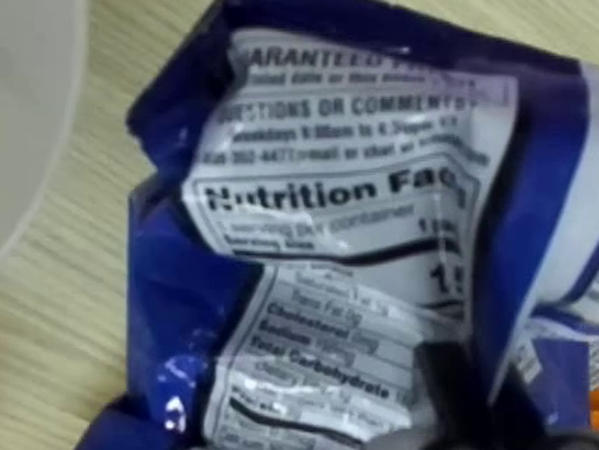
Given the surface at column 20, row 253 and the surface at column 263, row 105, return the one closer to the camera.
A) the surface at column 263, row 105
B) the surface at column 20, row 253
A
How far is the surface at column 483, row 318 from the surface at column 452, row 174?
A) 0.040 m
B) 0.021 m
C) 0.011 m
B
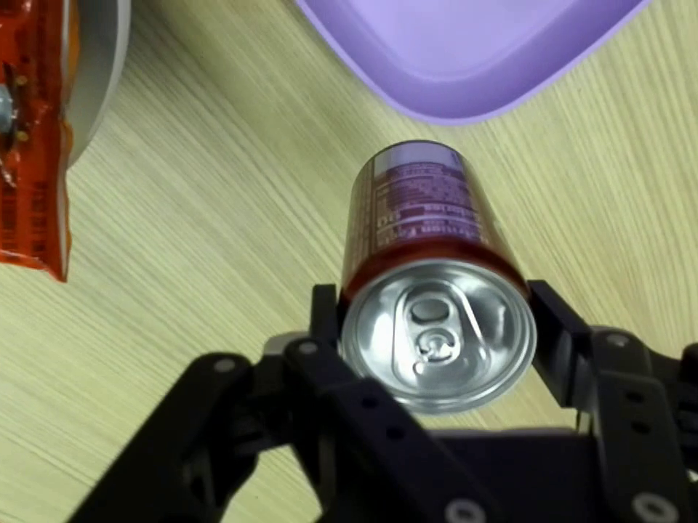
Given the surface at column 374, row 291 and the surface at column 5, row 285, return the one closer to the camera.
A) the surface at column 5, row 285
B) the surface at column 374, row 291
B
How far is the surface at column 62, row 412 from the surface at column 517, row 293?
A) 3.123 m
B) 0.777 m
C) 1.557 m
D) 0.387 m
D
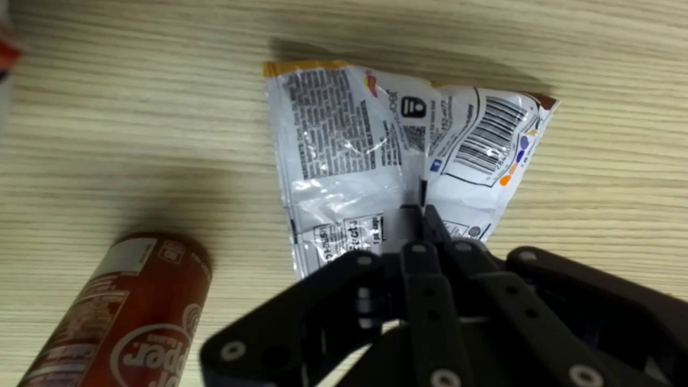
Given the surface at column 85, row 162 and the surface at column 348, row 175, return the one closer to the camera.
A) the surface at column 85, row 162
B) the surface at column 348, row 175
B
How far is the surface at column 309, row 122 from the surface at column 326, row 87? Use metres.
0.015 m.
